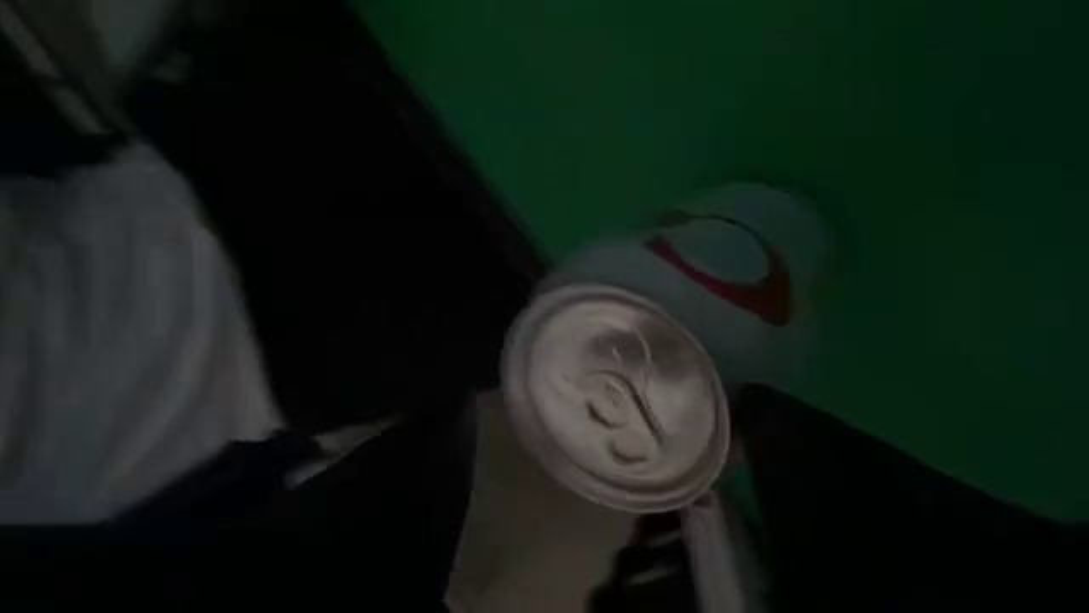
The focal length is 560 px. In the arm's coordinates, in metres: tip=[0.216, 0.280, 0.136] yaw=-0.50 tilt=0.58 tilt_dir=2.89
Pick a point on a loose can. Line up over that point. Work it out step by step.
Loose can: at (621, 401)
Where the gripper would land: (618, 382)
Error right in the picture ≈ 0.001 m
Error up in the picture ≈ -0.004 m
Picture right, in the arm's axes = (cos(yaw), sin(yaw)) = (cos(-0.50), sin(-0.50)) = (0.878, -0.479)
Picture up, in the arm's axes = (-sin(yaw), cos(yaw)) = (0.479, 0.878)
Move = error right * picture right + error up * picture up = 0.001 * (0.878, -0.479) + (-0.004) * (0.479, 0.878) = (-0.001, -0.004) m
New position = tip + move = (0.216, 0.280) + (-0.001, -0.004) = (0.215, 0.276) m
Distance to move = sqrt((-0.001)^2 + (-0.004)^2) = 0.004 m
Already lined up (within 0.02 m)? 0.004 < 0.02, so yes
